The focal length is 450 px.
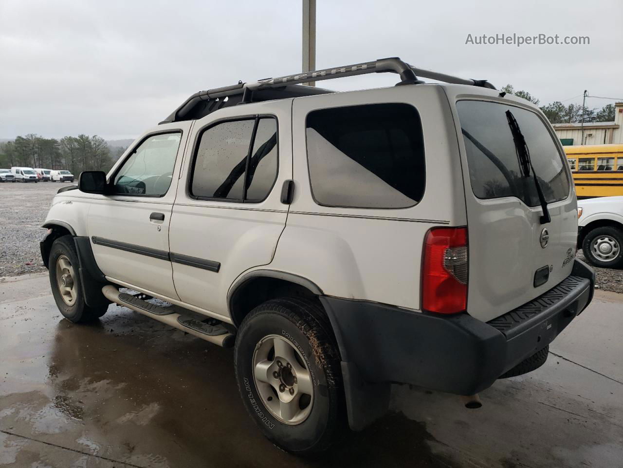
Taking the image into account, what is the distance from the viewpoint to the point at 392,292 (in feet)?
6.72

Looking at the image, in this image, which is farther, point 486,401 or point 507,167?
point 486,401

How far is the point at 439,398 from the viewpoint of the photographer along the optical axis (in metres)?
3.22

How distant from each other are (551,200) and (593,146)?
1166 centimetres

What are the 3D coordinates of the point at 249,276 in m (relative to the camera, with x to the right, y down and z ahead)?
(-0.36, 0.24, 2.60)

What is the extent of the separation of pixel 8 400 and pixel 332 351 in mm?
2453

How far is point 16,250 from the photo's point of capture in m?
8.98

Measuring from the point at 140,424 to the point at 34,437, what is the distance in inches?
23.9

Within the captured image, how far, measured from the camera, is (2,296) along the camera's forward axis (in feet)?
18.5

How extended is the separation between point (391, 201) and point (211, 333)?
170cm

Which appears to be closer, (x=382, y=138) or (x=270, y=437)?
(x=382, y=138)

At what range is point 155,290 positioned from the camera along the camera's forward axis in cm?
358

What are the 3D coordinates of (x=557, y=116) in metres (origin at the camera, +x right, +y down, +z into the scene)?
(27.35, -13.07, 50.06)

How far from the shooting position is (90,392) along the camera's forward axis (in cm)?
326

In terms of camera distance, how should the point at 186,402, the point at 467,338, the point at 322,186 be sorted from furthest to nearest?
the point at 186,402 → the point at 322,186 → the point at 467,338

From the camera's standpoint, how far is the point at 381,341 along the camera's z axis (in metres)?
2.09

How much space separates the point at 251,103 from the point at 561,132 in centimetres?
3741

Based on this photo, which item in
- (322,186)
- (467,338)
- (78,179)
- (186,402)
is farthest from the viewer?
(78,179)

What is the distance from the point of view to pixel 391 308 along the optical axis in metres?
2.05

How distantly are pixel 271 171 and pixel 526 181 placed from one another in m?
1.43

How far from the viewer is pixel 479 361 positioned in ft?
6.20

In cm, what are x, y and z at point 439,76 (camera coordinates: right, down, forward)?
(76, -94, 269)

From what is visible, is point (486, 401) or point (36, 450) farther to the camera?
point (486, 401)
